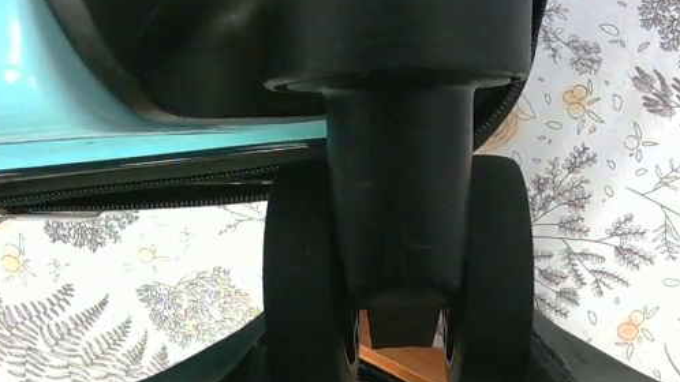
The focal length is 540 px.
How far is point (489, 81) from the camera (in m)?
0.081
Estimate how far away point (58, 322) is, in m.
0.322
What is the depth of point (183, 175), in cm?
16.5
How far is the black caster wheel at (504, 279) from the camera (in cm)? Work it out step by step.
True size ~ 1.3 cm
Edge pixels: (465, 276), (533, 282)
Size in pixels = sqrt((533 - 465)**2 + (282 - 276)**2) = 68 px
Distance from the camera = focal length * true size / size in pixels = 540 * 1.3 / 68 = 10.3 cm
